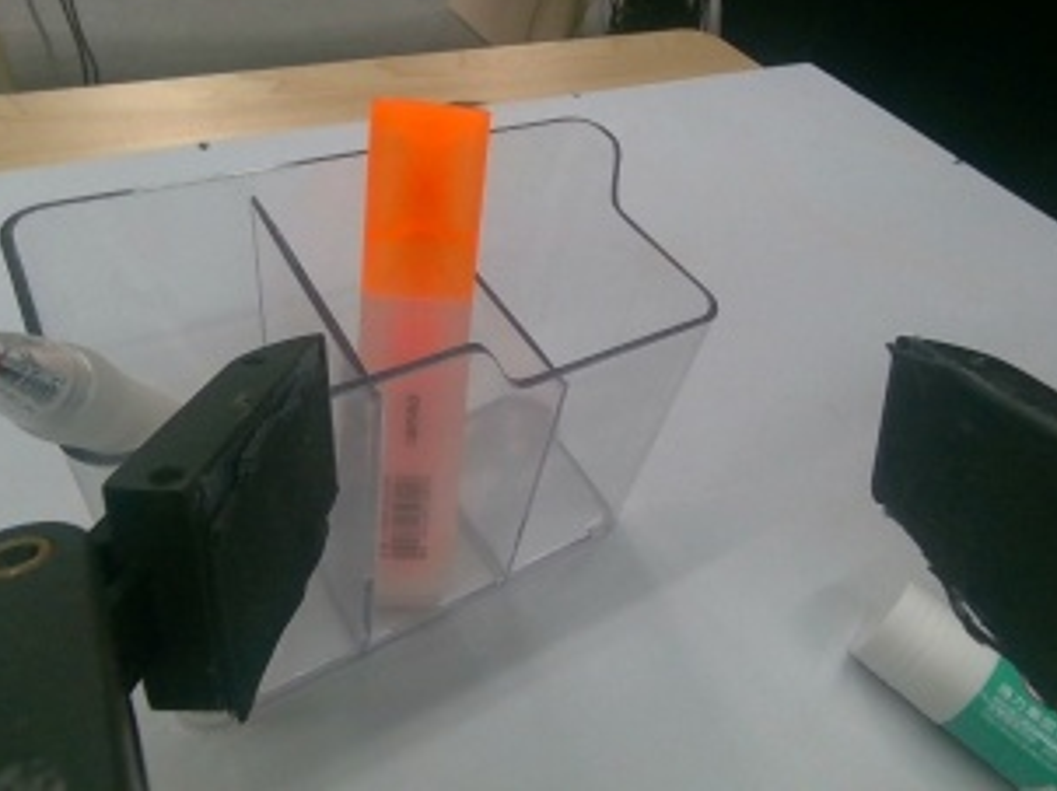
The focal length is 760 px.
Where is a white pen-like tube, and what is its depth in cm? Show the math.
Pixel: (50, 379)
Edges: (32, 431), (78, 349)
Apparent size = √((78 - 32)² + (431 - 349)²) = 94 px
Actual size ≈ 1.0 cm
Depth = focal length · actual size / apparent size = 760 · 1.0 / 94 = 8.1 cm
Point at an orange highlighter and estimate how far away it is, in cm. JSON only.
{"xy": [425, 285], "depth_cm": 15.6}
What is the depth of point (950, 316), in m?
0.336
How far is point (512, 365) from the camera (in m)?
0.158
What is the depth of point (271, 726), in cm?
17.1
